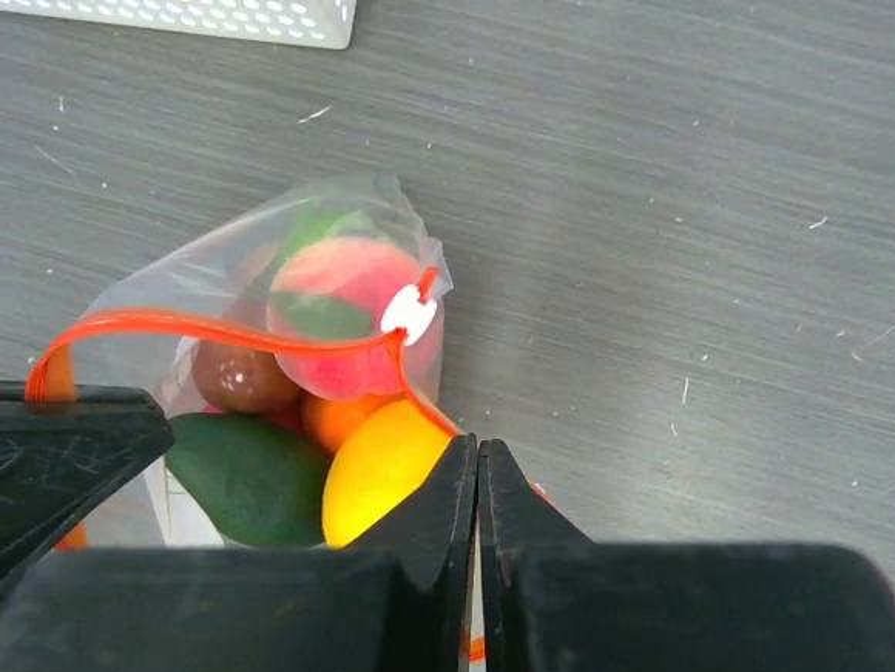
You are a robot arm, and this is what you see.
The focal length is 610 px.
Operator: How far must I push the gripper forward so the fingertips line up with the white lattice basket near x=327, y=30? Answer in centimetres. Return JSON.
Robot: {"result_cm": 33}
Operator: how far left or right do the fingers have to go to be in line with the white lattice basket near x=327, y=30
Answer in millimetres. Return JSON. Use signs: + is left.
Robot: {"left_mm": 99}
